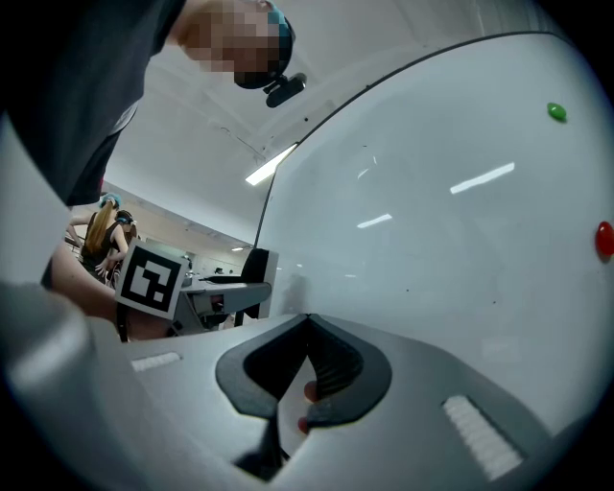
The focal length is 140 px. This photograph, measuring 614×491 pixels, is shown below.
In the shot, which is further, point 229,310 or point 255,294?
point 255,294

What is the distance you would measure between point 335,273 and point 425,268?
0.116m

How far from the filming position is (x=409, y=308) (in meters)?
0.119

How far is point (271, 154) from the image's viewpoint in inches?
97.74

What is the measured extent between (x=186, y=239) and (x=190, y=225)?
484mm

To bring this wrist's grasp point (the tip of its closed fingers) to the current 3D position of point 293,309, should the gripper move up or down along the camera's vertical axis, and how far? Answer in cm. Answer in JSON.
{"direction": "down", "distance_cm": 6.7}

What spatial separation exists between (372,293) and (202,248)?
230.28 inches

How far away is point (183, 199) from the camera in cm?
234.9

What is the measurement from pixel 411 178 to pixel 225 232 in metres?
3.626

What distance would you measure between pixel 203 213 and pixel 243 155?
4.845ft

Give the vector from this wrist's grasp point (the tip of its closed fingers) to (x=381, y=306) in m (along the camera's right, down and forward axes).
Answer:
(0.087, 0.016, 0.034)

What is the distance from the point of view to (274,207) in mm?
457

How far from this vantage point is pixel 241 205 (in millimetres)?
3358

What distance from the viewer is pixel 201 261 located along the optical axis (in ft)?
14.844

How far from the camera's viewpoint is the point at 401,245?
0.144 meters

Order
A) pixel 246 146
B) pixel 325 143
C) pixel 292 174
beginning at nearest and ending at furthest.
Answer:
pixel 325 143 < pixel 292 174 < pixel 246 146

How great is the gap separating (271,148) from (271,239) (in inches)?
105.05

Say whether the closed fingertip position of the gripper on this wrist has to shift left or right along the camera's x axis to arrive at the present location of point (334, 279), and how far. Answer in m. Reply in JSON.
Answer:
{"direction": "right", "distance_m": 0.044}

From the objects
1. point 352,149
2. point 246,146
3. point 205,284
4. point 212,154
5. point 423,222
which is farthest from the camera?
point 212,154

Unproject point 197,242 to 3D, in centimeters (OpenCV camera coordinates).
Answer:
(-393.0, -3.3, 438.6)

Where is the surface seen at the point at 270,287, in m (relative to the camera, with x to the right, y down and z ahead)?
(-0.057, 0.066, 0.206)

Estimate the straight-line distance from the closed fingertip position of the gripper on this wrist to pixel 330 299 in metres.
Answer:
0.100

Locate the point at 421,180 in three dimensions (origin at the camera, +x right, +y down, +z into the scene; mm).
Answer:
(138, -76, 141)

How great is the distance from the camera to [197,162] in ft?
7.927

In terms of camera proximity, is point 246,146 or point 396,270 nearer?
point 396,270

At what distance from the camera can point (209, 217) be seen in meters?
2.806
